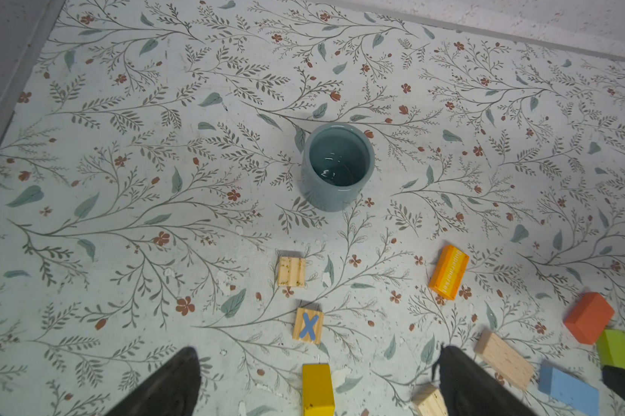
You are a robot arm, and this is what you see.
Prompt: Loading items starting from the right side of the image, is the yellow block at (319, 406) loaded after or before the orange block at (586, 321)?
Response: after

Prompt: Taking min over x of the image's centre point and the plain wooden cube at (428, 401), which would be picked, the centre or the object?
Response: the centre

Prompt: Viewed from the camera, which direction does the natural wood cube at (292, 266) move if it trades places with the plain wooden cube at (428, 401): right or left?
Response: right

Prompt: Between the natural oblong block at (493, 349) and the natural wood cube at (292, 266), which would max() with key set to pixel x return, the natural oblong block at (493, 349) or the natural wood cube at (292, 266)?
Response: the natural oblong block

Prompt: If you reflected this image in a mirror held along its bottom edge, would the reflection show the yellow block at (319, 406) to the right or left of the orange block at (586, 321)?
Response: left

